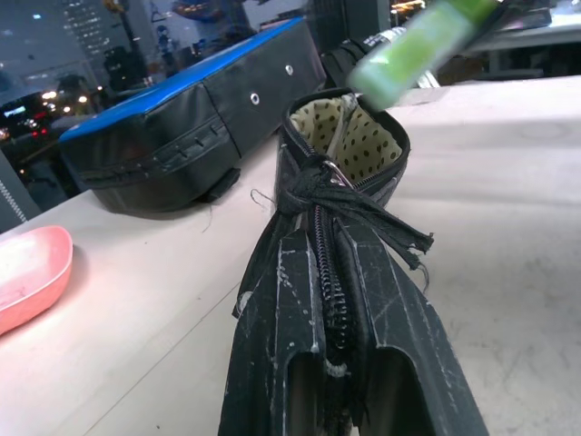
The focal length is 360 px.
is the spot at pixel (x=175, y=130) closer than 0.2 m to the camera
No.
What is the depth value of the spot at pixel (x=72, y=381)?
0.226 m.
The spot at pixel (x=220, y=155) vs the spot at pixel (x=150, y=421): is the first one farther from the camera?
Yes.
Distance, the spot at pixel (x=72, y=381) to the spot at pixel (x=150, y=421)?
0.076 m.
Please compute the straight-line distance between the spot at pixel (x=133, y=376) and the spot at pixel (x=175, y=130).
0.230 m.
